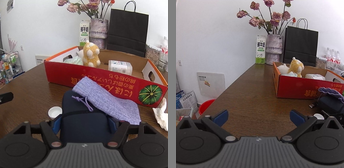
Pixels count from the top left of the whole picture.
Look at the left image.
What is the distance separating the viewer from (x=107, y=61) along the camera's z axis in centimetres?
41.6

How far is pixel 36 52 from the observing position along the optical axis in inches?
45.68

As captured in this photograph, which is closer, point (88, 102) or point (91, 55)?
point (88, 102)

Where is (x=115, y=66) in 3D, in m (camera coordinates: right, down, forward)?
(0.103, -0.060, 0.307)

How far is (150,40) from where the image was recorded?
1.717 feet

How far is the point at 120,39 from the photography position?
0.55 m

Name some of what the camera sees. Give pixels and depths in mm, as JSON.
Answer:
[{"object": "white cap", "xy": [55, 112], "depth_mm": 181}, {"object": "box wall", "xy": [110, 82], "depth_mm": 210}, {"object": "crumpled tissue", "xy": [163, 116], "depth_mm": 146}, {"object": "dark pouch", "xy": [83, 120], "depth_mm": 111}, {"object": "purple cloth bag", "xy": [105, 102], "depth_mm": 153}]

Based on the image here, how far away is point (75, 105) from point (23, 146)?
0.10 meters

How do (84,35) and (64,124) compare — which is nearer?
(64,124)

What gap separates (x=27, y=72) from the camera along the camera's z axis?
369mm

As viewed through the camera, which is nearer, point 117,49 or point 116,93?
point 116,93

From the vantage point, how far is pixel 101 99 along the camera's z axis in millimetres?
154

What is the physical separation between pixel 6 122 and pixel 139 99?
32.3cm

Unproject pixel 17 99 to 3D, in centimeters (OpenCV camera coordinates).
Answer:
(-18.8, 3.9, 22.3)

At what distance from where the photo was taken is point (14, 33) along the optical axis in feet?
4.00

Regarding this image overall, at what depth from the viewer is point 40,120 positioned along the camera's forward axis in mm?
172

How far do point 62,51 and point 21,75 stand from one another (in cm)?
20.5

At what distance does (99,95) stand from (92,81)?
1.36 inches
